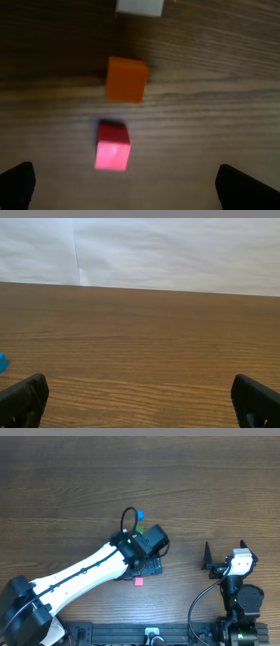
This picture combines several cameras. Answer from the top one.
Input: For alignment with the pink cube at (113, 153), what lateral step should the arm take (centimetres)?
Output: left: 1.1 cm
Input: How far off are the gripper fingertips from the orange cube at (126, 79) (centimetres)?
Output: 5.9 cm
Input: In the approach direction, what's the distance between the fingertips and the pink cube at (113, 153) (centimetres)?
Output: 4.2 cm
